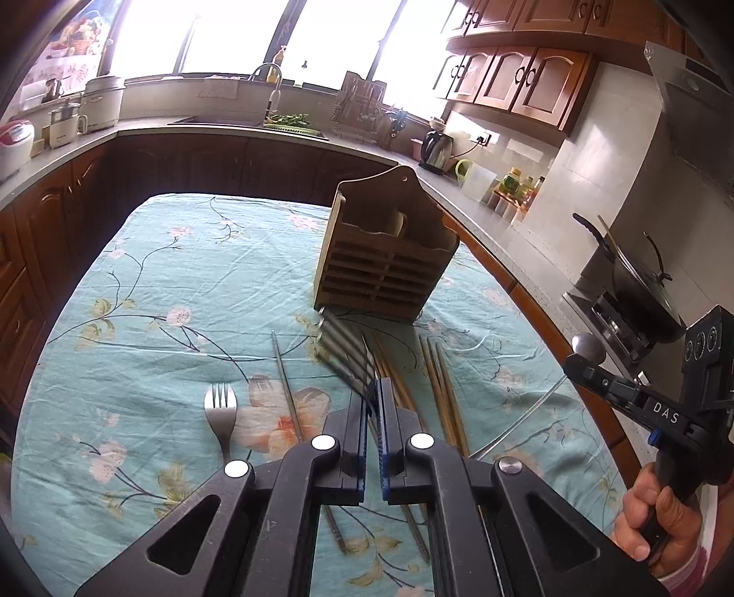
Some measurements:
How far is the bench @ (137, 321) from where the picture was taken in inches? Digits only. 10.4
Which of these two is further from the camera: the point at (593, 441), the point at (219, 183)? point at (219, 183)
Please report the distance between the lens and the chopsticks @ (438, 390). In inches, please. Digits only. 12.8
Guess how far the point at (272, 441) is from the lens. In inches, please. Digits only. 8.8
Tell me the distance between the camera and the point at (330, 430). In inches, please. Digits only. 3.5
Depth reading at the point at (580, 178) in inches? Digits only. 29.1
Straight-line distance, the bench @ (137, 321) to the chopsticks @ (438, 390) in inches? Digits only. 14.9
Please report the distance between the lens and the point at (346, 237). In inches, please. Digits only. 12.4
